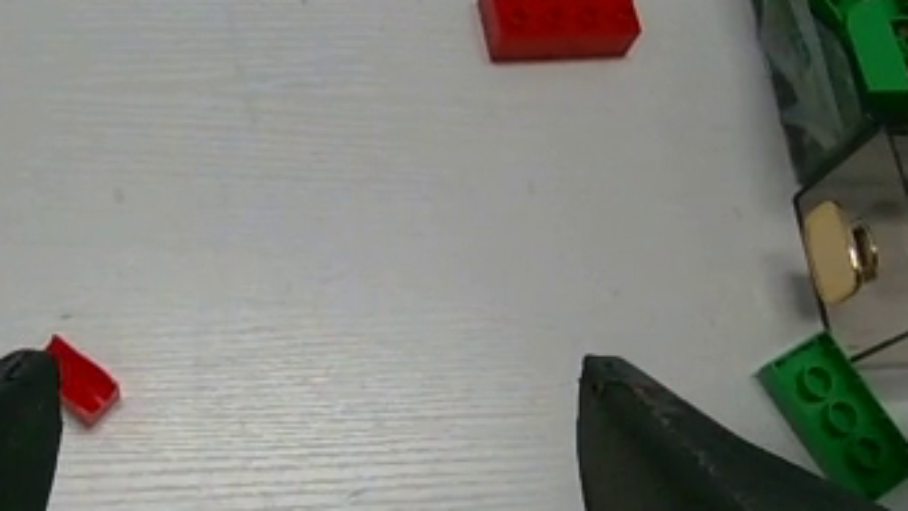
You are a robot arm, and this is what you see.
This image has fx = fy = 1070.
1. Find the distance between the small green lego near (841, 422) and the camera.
The small green lego near (841, 422) is at a depth of 41.6cm.
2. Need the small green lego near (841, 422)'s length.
Judging from the image, the small green lego near (841, 422) is about 6.4cm long.
